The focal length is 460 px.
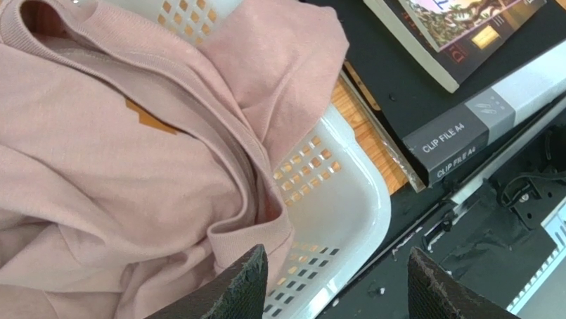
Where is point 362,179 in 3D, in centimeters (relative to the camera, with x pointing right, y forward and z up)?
(5.1, 29.0, -1.3)

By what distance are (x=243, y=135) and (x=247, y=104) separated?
2.5cm

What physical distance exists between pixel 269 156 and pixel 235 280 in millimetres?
209

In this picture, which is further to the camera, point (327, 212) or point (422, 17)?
point (422, 17)

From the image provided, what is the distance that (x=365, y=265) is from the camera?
383mm

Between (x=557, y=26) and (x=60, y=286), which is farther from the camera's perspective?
(x=557, y=26)

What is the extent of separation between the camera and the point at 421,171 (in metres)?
0.387

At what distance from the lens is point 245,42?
284 millimetres

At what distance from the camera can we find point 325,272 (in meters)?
0.269

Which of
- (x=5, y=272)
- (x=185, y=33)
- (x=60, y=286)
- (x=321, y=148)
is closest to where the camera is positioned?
(x=5, y=272)

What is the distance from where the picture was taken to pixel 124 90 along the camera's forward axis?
10.25 inches

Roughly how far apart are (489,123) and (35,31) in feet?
1.180

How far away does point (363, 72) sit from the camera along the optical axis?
41.7cm

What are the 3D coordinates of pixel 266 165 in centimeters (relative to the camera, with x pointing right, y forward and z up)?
(-1.0, 29.0, -0.4)

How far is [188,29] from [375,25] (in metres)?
0.195

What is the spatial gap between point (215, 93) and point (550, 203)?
366mm

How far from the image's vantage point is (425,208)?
1.378 feet

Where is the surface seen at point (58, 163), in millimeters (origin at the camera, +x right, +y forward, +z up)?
(-109, 238, -2)

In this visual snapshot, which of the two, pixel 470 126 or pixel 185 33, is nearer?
pixel 185 33

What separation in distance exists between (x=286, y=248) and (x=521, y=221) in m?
0.285

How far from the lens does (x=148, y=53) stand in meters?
0.295

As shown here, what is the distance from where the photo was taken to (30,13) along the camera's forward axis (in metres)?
0.256

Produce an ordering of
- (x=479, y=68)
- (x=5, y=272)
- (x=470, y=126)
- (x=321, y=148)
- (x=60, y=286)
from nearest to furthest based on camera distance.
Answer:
(x=5, y=272) → (x=60, y=286) → (x=321, y=148) → (x=470, y=126) → (x=479, y=68)
